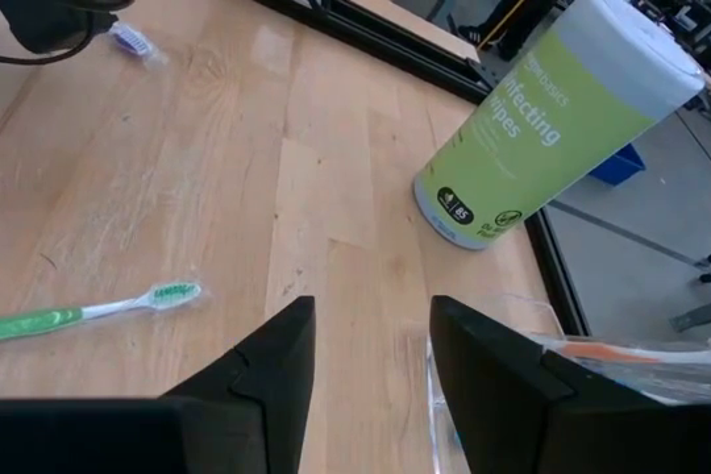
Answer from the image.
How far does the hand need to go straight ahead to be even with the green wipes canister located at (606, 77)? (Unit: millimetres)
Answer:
203
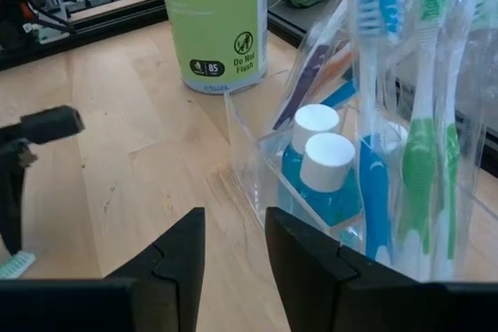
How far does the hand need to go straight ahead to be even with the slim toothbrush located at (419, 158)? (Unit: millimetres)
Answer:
19
